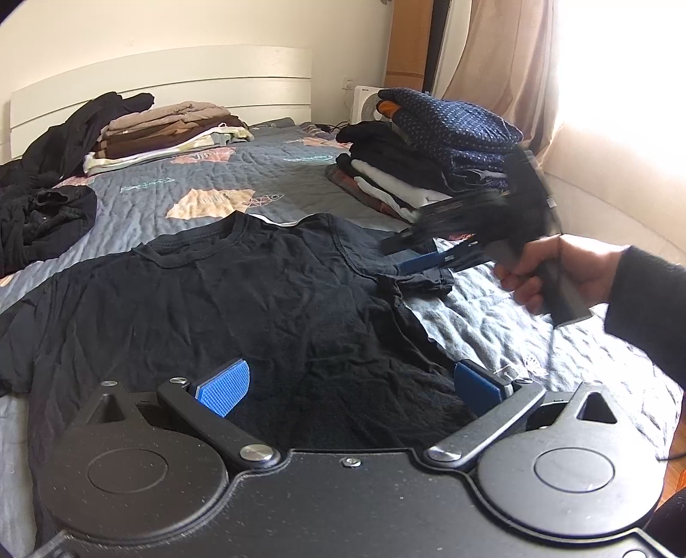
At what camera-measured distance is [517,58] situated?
1.058 meters

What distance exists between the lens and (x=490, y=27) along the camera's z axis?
1130 mm

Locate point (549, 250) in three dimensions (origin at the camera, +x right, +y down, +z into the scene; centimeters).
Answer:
(19.5, -3.2, 27.2)

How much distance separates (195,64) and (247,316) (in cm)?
157.0

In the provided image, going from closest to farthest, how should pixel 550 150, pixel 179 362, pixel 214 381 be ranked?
pixel 214 381 → pixel 179 362 → pixel 550 150

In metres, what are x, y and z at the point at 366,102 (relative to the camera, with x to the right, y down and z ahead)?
(0.085, -1.008, 1.591)

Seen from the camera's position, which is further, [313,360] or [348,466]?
[313,360]

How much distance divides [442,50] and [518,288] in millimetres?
1866

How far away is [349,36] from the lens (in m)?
1.589

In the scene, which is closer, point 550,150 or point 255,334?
point 255,334

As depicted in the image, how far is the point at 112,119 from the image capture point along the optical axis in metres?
0.861

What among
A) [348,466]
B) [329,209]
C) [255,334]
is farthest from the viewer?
[329,209]

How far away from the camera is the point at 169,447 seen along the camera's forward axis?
5.7 centimetres

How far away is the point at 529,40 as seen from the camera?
96.6 centimetres

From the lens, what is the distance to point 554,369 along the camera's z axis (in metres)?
0.340

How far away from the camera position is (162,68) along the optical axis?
1.121 metres

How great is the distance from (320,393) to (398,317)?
0.148 m

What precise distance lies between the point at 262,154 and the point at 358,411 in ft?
3.345

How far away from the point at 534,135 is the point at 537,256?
1235mm

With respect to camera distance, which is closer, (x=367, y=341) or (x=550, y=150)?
(x=367, y=341)

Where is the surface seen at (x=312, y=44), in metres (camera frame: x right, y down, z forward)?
(-0.229, -1.408, 1.503)

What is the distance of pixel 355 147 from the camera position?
0.845m

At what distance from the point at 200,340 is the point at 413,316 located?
256mm
